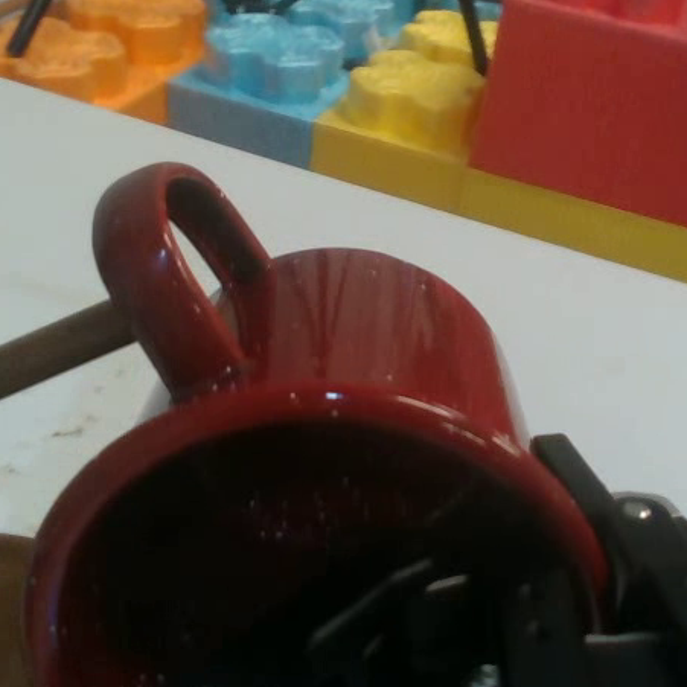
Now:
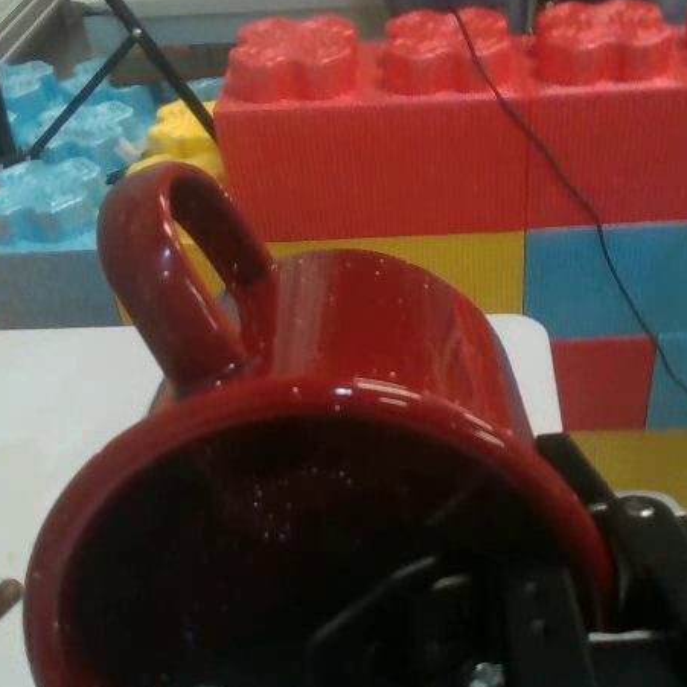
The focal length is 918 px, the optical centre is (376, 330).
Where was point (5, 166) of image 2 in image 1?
[246, 11]
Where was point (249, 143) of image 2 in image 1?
[529, 48]
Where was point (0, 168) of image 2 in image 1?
[240, 10]
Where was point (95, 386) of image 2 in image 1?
[284, 226]
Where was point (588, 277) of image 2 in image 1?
out of view
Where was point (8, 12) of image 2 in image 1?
out of view
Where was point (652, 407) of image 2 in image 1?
out of view
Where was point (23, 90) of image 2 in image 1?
out of view
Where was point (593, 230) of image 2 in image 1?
out of view
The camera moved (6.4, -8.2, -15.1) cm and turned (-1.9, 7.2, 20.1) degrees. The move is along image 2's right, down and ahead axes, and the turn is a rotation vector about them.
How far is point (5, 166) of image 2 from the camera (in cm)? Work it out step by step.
In image 1: (246, 11)
Lens distortion: small
With the camera's turn undone = (246, 11) rotated by (1.9, -7.2, -20.1) degrees = (12, 54)
Parallax in y = 54 - 166 = -112 px
Pixels from centre = 54 - 330 = -276 px
Depth = (focal length × move down - pixels from centre × move ahead) / parallax = (918 × (-8.2) - (-276) × (-15.1)) / (-112) = (-7527.6 - 4167.6) / (-112) = -11695.2 / (-112) = 104.4 cm
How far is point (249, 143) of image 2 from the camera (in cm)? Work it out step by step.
In image 1: (529, 48)
Lens distortion: small
With the camera's turn undone = (529, 48) rotated by (1.9, -7.2, -20.1) degrees = (304, 1)
Parallax in y = 1 - 143 = -142 px
Pixels from centre = 1 - 330 = -329 px
Depth = (focal length × move down - pixels from centre × move ahead) / parallax = (918 × (-8.2) - (-329) × (-15.1)) / (-142) = (-7527.6 - 4967.9) / (-142) = -12495.5 / (-142) = 88.0 cm
